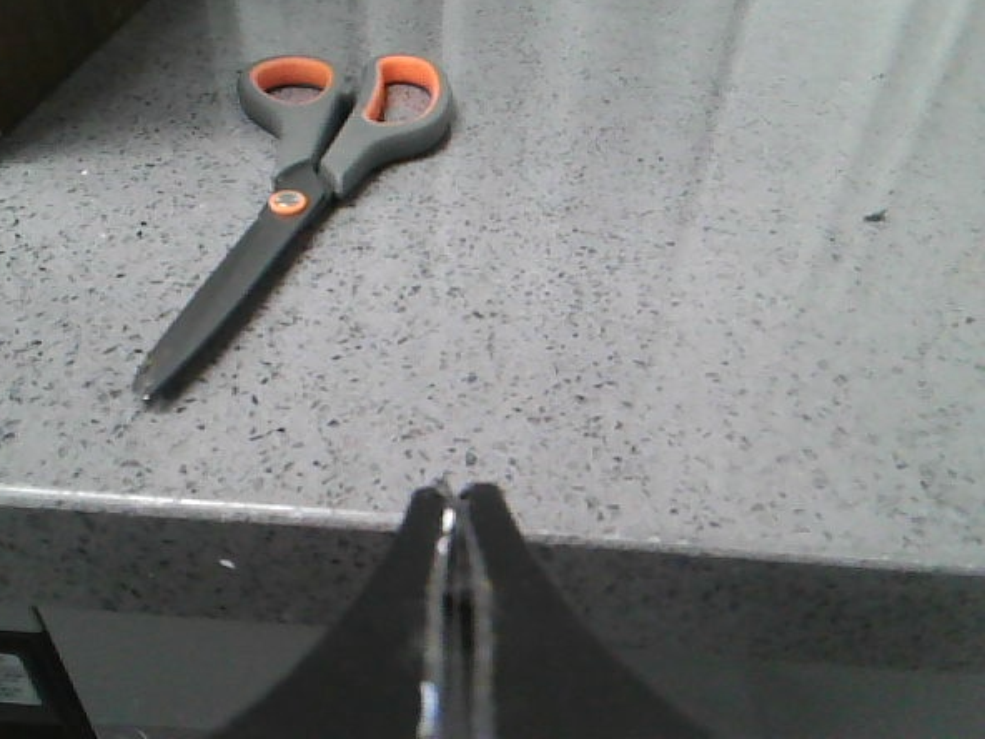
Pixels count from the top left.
> How far should the hand move laterally to line up with the scissors at (336,143)? Tell me briefly.
Maybe 3.8 cm to the left.
> From the camera, how far is the scissors at (336,143)? Tell me briefly.
Roughly 27.0 cm.
> Looking at this wrist-camera photo, should the end effector go up or down to be pointed right at the scissors at (336,143)? Answer in a sentence.
Camera frame says up.
